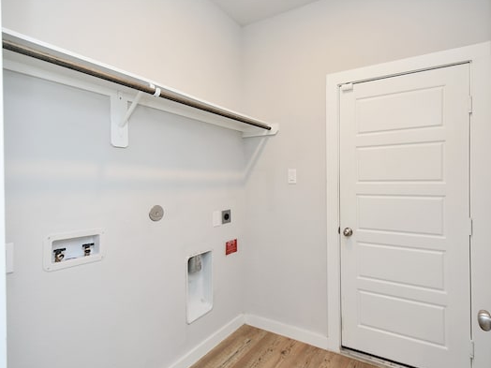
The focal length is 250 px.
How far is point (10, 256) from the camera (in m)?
1.014
